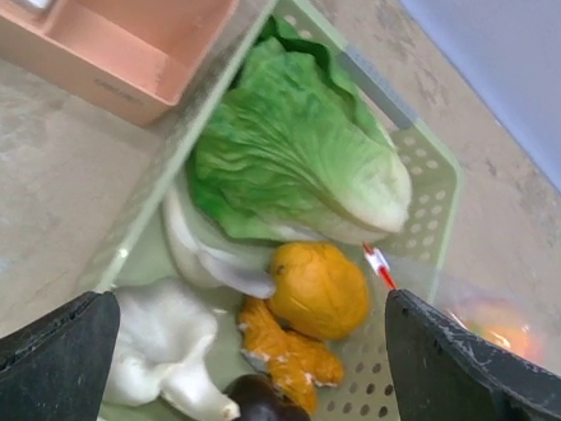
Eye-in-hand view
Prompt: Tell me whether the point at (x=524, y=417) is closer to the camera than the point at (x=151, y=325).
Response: yes

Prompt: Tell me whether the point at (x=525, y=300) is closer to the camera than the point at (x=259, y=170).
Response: no

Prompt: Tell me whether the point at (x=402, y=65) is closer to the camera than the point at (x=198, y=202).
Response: no

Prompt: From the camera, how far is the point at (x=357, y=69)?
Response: approximately 39.0cm

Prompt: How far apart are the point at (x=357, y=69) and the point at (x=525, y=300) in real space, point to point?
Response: approximately 37.7cm

